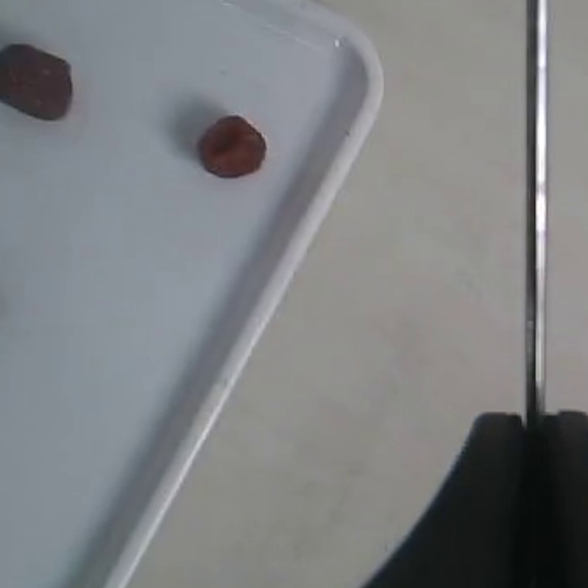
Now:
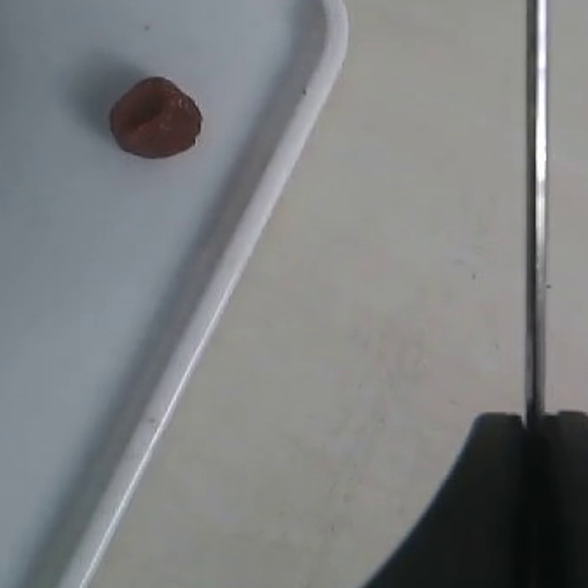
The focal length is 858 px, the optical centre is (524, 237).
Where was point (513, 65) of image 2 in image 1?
[511, 122]
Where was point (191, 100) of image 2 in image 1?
[260, 134]
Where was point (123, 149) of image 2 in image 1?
[205, 169]
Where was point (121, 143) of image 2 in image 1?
[205, 165]
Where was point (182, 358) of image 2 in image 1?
[246, 336]
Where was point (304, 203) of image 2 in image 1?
[343, 220]
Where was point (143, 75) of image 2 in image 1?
[225, 113]
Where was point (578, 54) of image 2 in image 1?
[561, 118]
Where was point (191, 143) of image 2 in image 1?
[257, 167]
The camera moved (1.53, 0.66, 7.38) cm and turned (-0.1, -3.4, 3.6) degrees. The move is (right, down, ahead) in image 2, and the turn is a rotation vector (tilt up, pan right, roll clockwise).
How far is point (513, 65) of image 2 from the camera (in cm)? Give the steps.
Match in image 1: (511, 122)
Lens distortion: small
With the camera's turn undone = (511, 122) rotated by (0.1, 3.4, -3.6) degrees = (555, 120)
Disparity in y = 120 - 65 = 55 px
Pixels from centre = 120 - 237 = -117 px
Depth = (focal length · move down - pixels from centre · move ahead) / disparity = (858 · 0.66 - (-117) · 7.38) / 55 = (566.28 - (-863.46)) / 55 = 1429.74 / 55 = 26.0 cm
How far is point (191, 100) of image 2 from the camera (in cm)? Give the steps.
Match in image 1: (260, 134)
Lens distortion: small
With the camera's turn undone = (260, 134) rotated by (0.1, 3.4, -3.6) degrees = (309, 149)
Disparity in x = 309 - 191 = 118 px
Pixels from centre = 309 - 524 = -215 px
Depth = (focal length · move right - pixels from centre · move ahead) / disparity = (858 · 1.53 - (-215) · 7.38) / 118 = (1312.74 - (-1586.7)) / 118 = 2899.44 / 118 = 24.6 cm
